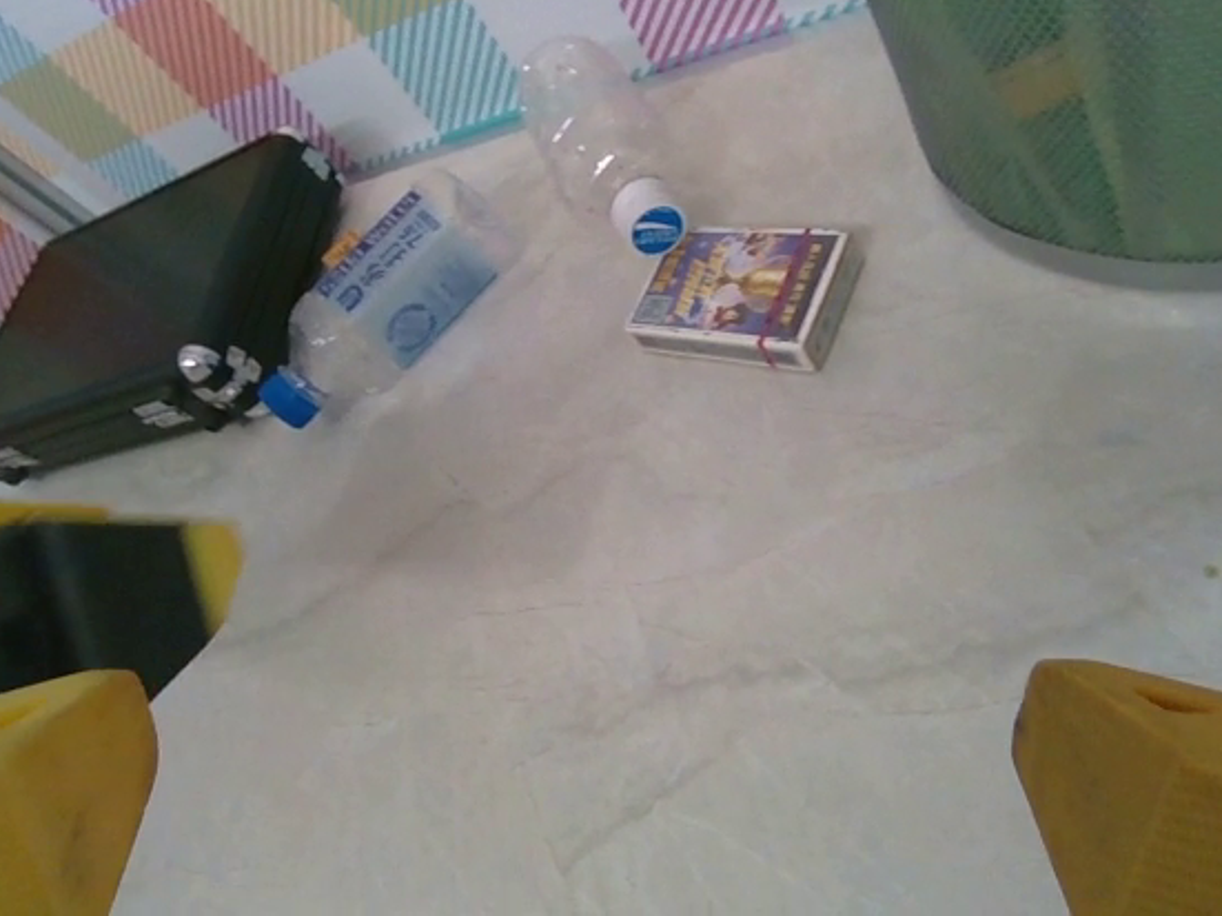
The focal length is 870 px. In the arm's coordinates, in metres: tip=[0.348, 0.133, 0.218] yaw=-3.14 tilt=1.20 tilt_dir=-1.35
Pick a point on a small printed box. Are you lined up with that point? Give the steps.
Small printed box: pixel (759, 296)
Where the gripper would land, going straight down: below the image
Error right in the image ≈ -0.012 m
Error up in the image ≈ 0.227 m
Image right, in the arm's axes = (cos(yaw), sin(yaw)) = (cos(-3.14), sin(-3.14)) = (-1.000, -0.002)
Image up, in the arm's axes = (-sin(yaw), cos(yaw)) = (0.002, -1.000)
Move = error right * image right + error up * image up = -0.012 * (-1.000, -0.002) + 0.227 * (0.002, -1.000) = (0.012, -0.227) m
Goal = tip + move = (0.348, 0.133) + (0.012, -0.227) = (0.360, -0.094) m
Length of the move = sqrt(0.012^2 + (-0.227)^2) = 0.227 m
Lined up (within 0.02 m)? 0.227 >= 0.02, so no
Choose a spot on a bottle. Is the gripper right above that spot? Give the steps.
Bottle: pixel (595, 129)
Where the gripper would land, going straight down: below the image
Error right in the image ≈ -0.063 m
Error up in the image ≈ 0.329 m
Image right, in the arm's axes = (cos(yaw), sin(yaw)) = (cos(-3.14), sin(-3.14)) = (-1.000, -0.002)
Image up, in the arm's axes = (-sin(yaw), cos(yaw)) = (0.002, -1.000)
Move = error right * image right + error up * image up = -0.063 * (-1.000, -0.002) + 0.329 * (0.002, -1.000) = (0.064, -0.329) m
Goal = tip + move = (0.348, 0.133) + (0.064, -0.329) = (0.412, -0.196) m
Length of the move = sqrt(0.064^2 + (-0.329)^2) = 0.335 m
Lined up (within 0.02 m)? 0.335 >= 0.02, so no
